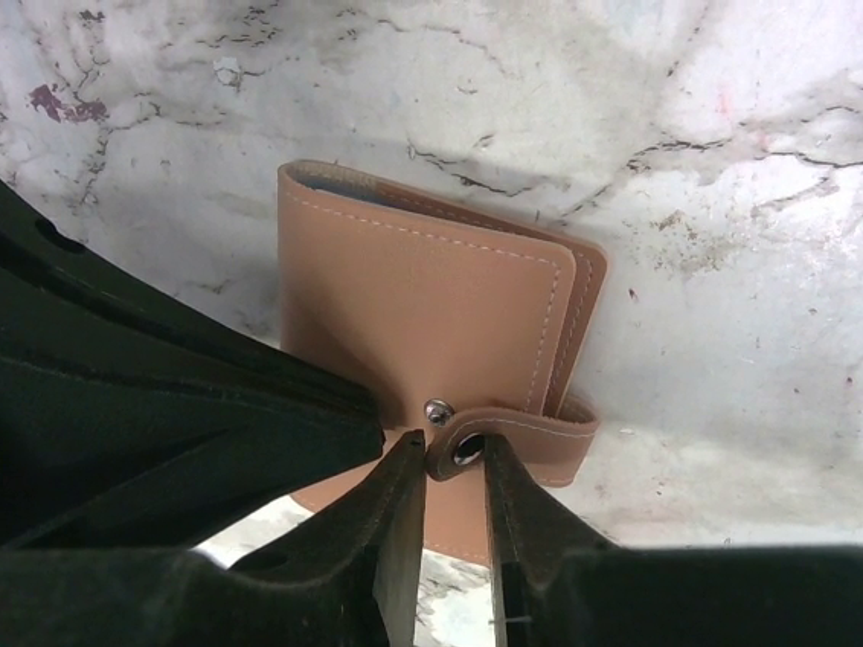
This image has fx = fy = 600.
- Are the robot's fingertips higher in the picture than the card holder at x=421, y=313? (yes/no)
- No.
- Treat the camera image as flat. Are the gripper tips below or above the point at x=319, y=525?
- Above.
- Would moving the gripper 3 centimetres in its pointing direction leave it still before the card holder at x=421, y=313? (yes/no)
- No.
